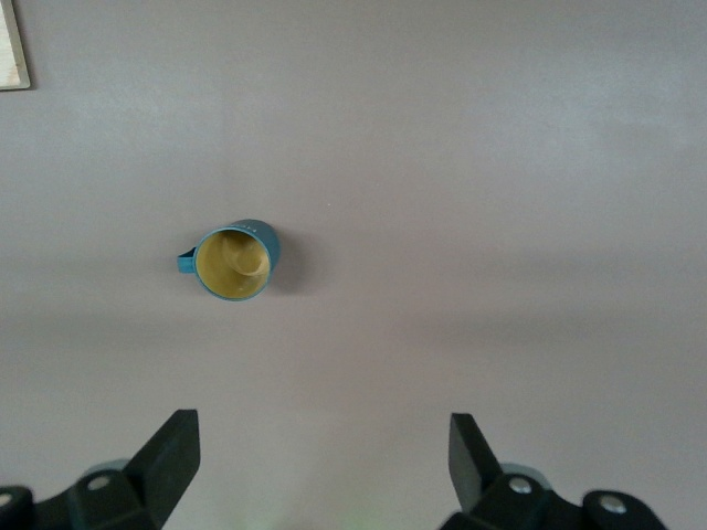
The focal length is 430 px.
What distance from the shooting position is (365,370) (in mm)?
588

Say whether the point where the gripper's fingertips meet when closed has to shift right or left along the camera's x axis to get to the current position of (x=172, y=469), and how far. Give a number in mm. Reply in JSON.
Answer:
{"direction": "left", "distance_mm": 45}

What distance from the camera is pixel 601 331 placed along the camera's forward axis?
57.9cm

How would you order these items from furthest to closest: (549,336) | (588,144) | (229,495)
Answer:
1. (229,495)
2. (549,336)
3. (588,144)

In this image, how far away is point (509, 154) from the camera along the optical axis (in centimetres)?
52.3

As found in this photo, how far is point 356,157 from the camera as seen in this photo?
0.522 meters

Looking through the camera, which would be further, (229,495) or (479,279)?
(229,495)

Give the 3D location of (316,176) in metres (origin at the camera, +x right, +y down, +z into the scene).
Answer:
(-0.049, -0.112, 0.527)

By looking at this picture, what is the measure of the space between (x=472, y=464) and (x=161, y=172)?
0.519 m

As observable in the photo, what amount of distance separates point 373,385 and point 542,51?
0.471 m

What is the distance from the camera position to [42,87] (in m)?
0.500

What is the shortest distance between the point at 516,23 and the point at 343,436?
0.577 metres

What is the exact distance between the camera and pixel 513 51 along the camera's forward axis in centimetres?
49.6

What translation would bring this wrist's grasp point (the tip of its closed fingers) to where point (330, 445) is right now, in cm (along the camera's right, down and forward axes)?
(-2.6, 19.9, 45.2)

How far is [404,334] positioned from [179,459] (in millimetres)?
460

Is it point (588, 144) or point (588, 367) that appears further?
point (588, 367)

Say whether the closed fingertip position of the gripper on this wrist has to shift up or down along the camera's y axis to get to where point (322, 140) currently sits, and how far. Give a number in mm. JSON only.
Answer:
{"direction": "up", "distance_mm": 212}

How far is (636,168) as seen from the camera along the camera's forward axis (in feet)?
1.733

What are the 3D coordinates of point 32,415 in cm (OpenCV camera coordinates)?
(-45.8, 21.1, 59.9)

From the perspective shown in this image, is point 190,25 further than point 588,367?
No

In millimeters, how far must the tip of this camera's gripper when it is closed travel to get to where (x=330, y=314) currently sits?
406

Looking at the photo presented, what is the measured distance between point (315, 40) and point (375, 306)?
1.087 ft

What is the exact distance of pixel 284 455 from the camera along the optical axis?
2.030 feet

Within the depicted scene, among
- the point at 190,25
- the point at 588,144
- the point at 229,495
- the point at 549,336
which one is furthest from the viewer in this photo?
the point at 229,495

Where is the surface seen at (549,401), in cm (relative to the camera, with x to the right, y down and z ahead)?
(27.4, 19.1, 60.2)

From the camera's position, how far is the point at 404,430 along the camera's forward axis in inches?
24.05

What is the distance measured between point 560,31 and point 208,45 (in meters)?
0.409
